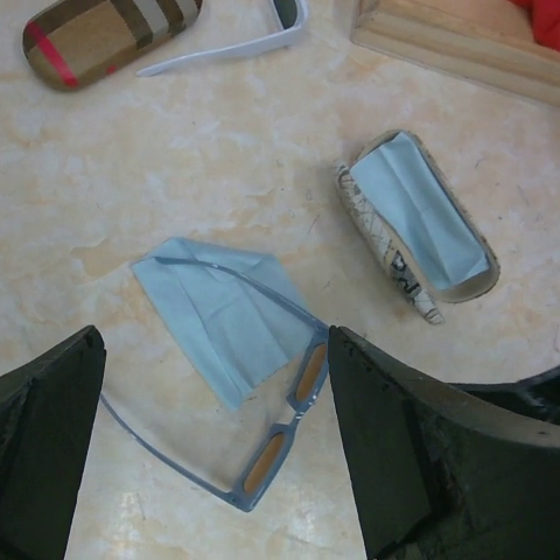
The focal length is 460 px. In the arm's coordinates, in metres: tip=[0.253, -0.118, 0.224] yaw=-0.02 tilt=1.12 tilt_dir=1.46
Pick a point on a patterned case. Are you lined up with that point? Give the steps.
Patterned case: pixel (79, 41)
Going straight down, the gripper lands at: (169, 371)
Gap right in the image ≈ -0.081 m
Gap up in the image ≈ 0.247 m
Image right, in the arm's axes = (cos(yaw), sin(yaw)) = (cos(-0.02), sin(-0.02)) = (1.000, -0.020)
Image up, in the arm's axes = (-sin(yaw), cos(yaw)) = (0.020, 1.000)
Move = gap right * image right + gap up * image up = -0.081 * (1.000, -0.020) + 0.247 * (0.020, 1.000) = (-0.076, 0.249) m
Goal = tip + move = (0.253, -0.118) + (-0.076, 0.249) = (0.177, 0.131) m
Length of the move = sqrt((-0.076)^2 + 0.249^2) = 0.260 m
Lined up (within 0.02 m)? 0.260 >= 0.02, so no
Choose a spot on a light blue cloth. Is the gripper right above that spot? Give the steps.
Light blue cloth: pixel (237, 337)
Going straight down, the gripper lands at: (169, 371)
Gap right in the image ≈ 0.052 m
Gap up in the image ≈ 0.027 m
Image right, in the arm's axes = (cos(yaw), sin(yaw)) = (cos(-0.02), sin(-0.02)) = (1.000, -0.020)
Image up, in the arm's axes = (-sin(yaw), cos(yaw)) = (0.020, 1.000)
Move = gap right * image right + gap up * image up = 0.052 * (1.000, -0.020) + 0.027 * (0.020, 1.000) = (0.053, 0.026) m
Goal = tip + move = (0.253, -0.118) + (0.053, 0.026) = (0.306, -0.092) m
Length of the move = sqrt(0.053^2 + 0.026^2) = 0.059 m
Lined up (within 0.02 m)? 0.059 >= 0.02, so no
